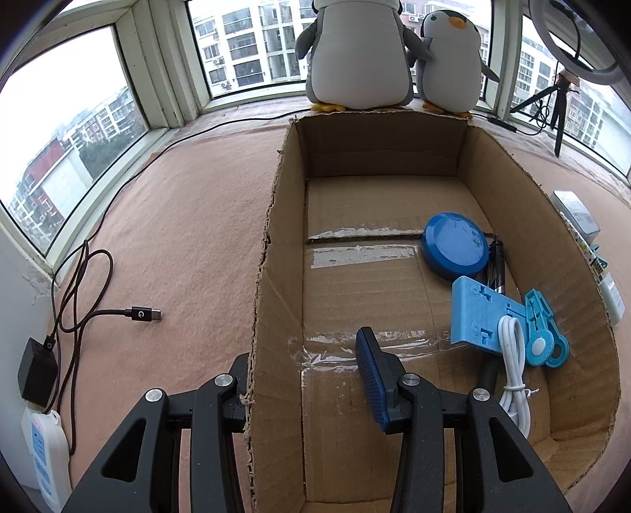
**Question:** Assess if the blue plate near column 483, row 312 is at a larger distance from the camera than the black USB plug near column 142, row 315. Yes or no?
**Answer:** no

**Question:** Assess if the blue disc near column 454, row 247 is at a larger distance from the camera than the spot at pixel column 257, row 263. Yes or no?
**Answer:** no

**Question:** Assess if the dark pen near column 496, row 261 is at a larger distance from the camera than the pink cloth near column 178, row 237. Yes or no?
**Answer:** no

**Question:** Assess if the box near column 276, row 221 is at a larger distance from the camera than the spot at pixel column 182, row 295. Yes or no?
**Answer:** no

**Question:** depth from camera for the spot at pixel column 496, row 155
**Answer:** About 5.5 inches.

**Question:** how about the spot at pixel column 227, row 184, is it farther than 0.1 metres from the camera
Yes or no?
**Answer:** yes

